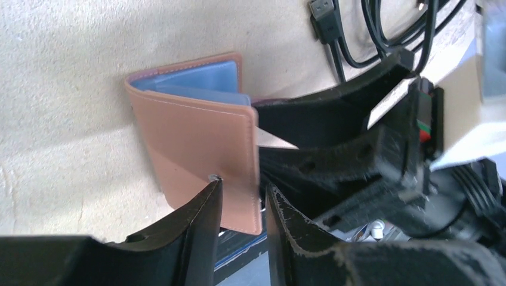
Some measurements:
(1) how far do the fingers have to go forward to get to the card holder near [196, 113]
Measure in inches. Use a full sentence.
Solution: Depth-wise, along the approach, the card holder near [196, 113] lies in front of the fingers by 0.6 inches.
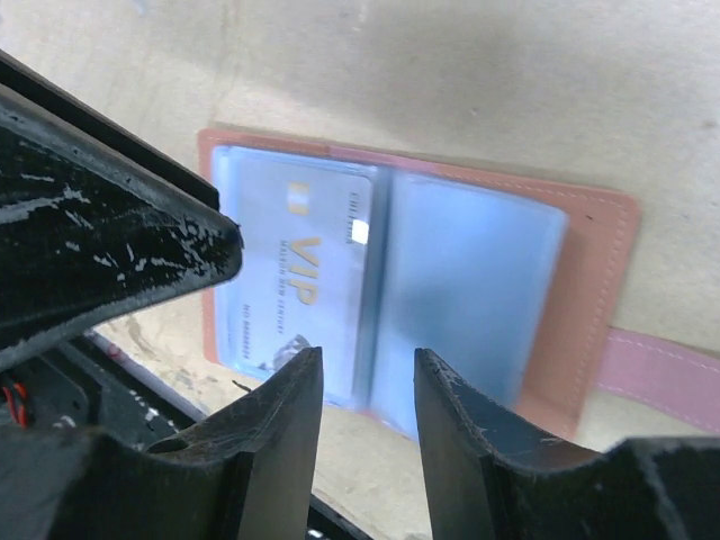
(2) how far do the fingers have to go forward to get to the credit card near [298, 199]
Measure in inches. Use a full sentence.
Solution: Depth-wise, along the approach, the credit card near [298, 199] lies in front of the fingers by 2.2 inches.
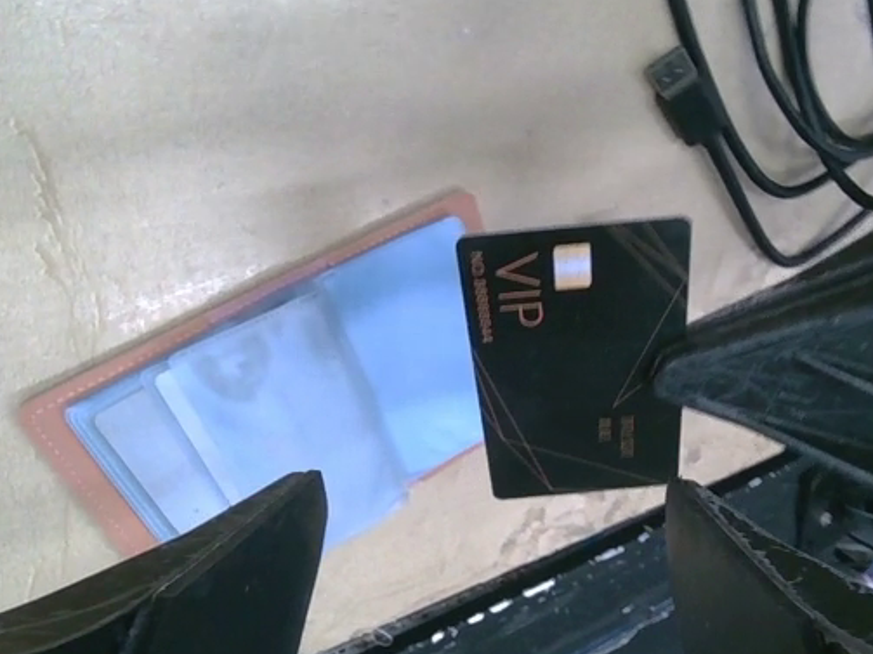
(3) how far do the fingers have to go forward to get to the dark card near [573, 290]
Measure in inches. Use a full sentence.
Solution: Depth-wise, along the approach, the dark card near [573, 290] lies in front of the fingers by 2.0 inches.
